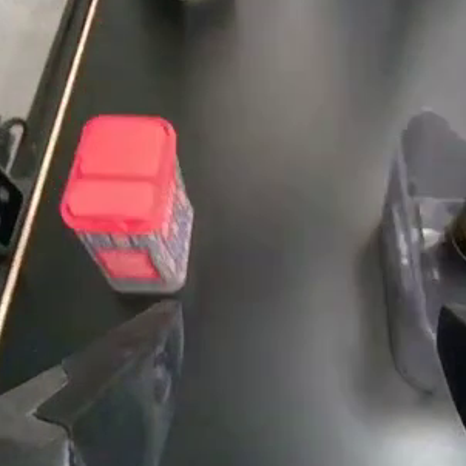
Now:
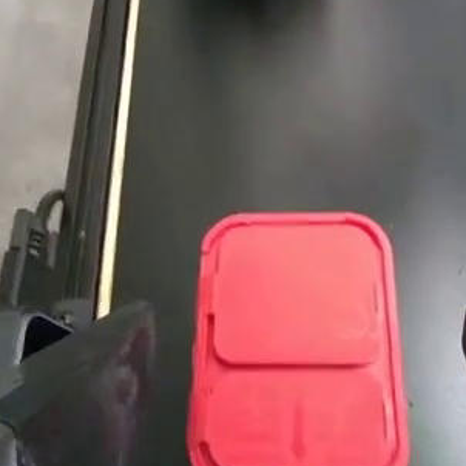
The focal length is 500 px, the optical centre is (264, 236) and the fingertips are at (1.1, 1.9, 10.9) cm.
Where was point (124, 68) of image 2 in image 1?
[77, 50]
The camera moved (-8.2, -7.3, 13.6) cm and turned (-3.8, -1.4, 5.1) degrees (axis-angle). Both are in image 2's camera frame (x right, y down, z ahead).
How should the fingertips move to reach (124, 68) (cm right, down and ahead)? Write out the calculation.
In image 1: (77, 50)
Lens distortion: small
Without the rotation = (77, 50) rotated by (3.8, 1.4, -5.1) degrees = (69, 31)
Shift in x = 69 - 124 = -55 px
Pixels from centre = 69 - 264 = -195 px
Depth = (focal length * move right - pixels from centre * move ahead) / shift = (500 * (-8.2) - (-195) * 13.6) / (-55) = (-4100 - (-2652)) / (-55) = -1448 / (-55) = 26.3 cm
Right of the camera = (x - centre x) * depth / focal length = (124 - 264) * 26.3 / 500 = -7.4 cm
Down from the camera = (y - centre y) * depth / focal length = (68 - 236) * 26.3 / 500 = -8.8 cm
From the fingertips = (right, down, depth) - fingertips = (-7.4, -8.8, 26.3) - (1.1, 1.9, 10.9) = (-8.5, -10.7, 15.4) cm
Between the fingers? no
